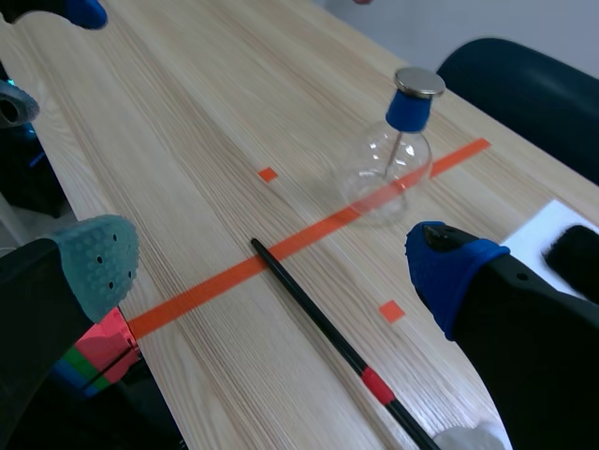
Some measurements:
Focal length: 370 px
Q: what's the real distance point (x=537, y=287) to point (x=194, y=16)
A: They're about 78.7 cm apart.
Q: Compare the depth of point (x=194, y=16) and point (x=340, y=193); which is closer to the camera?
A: Looks like point (x=340, y=193).
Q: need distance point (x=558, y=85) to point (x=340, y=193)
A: It's about 41.1 cm.
